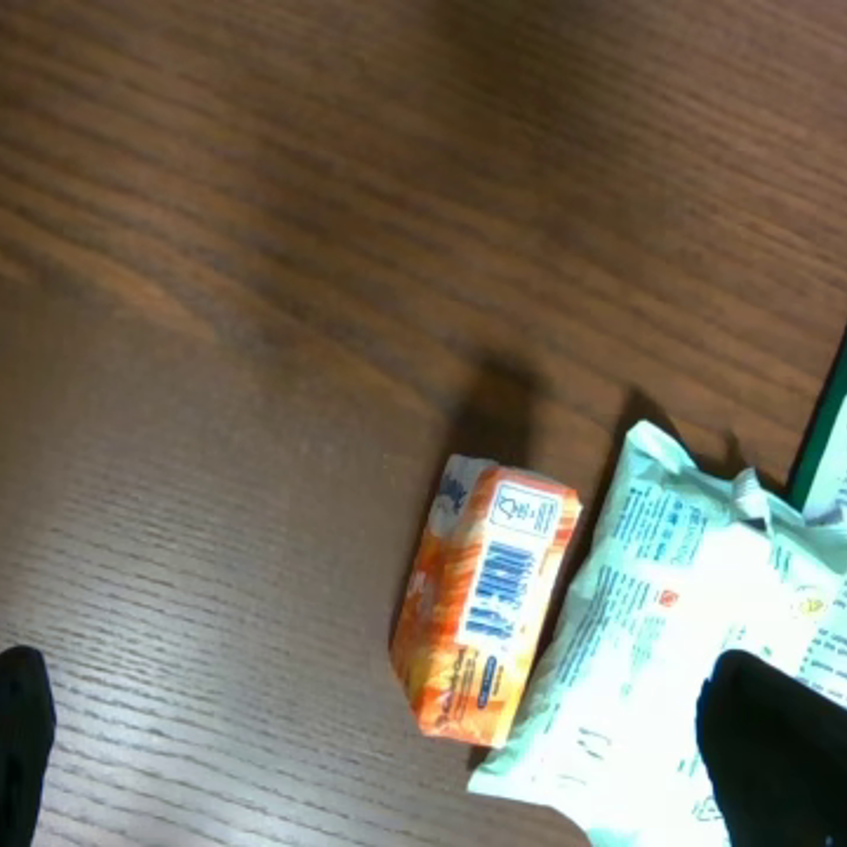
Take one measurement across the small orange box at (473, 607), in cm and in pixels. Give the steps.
True size ≈ 7.4 cm
Edge pixels: (434, 734), (517, 471)
Size in the image = √((517 − 434)² + (734 − 471)²) = 276 px
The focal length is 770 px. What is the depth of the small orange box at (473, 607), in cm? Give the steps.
Distance = focal length × true size / size in the image = 770 × 7.4 / 276 = 20.6 cm
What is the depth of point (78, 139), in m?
0.24
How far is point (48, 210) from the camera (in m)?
0.24
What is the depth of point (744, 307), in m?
0.27
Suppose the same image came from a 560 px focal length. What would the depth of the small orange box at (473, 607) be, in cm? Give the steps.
Distance = focal length × true size / size in the image = 560 × 7.4 / 276 = 15.0 cm
